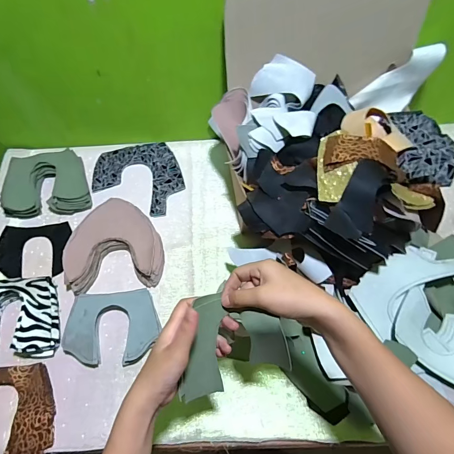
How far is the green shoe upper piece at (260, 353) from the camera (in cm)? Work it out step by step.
Edges: (187, 364), (291, 364)
Physical size ≈ 11.8 cm
Size in pixels = 291 - 187 = 104 px
Focal length ≈ 340 px
Depth = focal length × physical size / size in pixels = 340 × 11.8 / 104 = 38.6 cm
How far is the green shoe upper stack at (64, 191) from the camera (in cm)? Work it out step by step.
Edges: (0, 194), (90, 194)
Physical size ≈ 18.7 cm
Size in pixels = 90 - 0 = 90 px
Depth = focal length × physical size / size in pixels = 340 × 18.7 / 90 = 70.6 cm
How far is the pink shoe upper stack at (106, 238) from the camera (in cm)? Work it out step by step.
Edges: (63, 254), (164, 255)
Physical size ≈ 19.1 cm
Size in pixels = √((164 - 63)² + (255 - 254)²) = 101 px
Depth = focal length × physical size / size in pixels = 340 × 19.1 / 101 = 64.3 cm
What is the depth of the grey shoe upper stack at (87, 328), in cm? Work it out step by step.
Edges: (64, 328), (161, 328)
Physical size ≈ 16.1 cm
Size in pixels = 161 - 64 = 97 px
Depth = focal length × physical size / size in pixels = 340 × 16.1 / 97 = 56.4 cm
